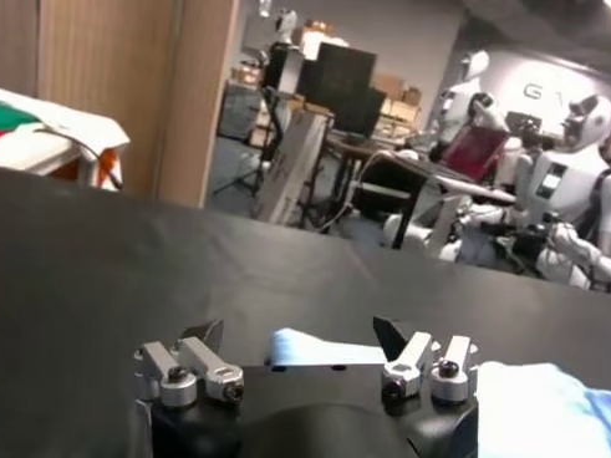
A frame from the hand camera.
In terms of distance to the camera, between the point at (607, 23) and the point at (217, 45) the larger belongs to the point at (607, 23).
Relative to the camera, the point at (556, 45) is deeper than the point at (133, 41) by 4.90 m.
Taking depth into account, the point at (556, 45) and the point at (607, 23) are 0.65 m apart.
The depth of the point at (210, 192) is 3.43 m.
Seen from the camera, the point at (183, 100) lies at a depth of 1.62 m.
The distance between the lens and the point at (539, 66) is 6.61 m.
